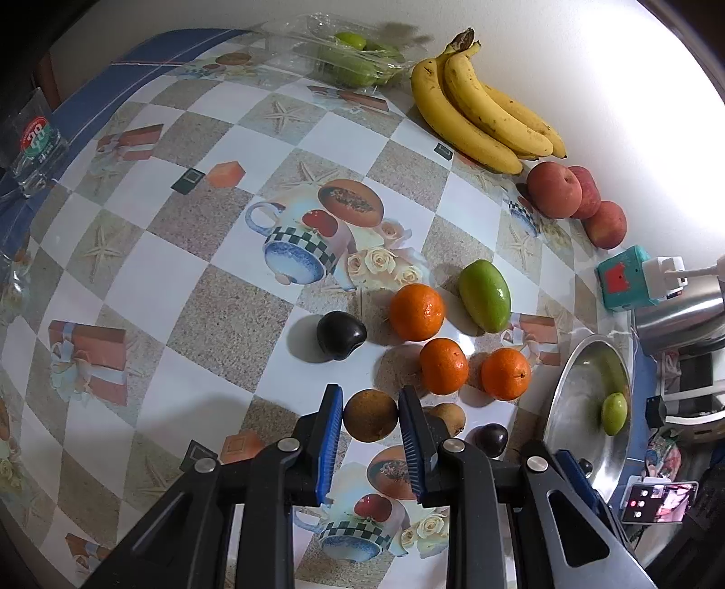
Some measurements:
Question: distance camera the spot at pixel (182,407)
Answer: 13.6 centimetres.

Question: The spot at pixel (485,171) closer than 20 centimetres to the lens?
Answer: No.

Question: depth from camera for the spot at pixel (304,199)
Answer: 18.9 centimetres.

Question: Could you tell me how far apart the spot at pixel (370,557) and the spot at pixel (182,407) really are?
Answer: 16.2 centimetres.

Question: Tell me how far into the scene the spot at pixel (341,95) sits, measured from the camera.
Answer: 22.7 centimetres.

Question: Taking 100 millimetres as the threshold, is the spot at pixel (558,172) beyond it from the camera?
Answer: Yes.

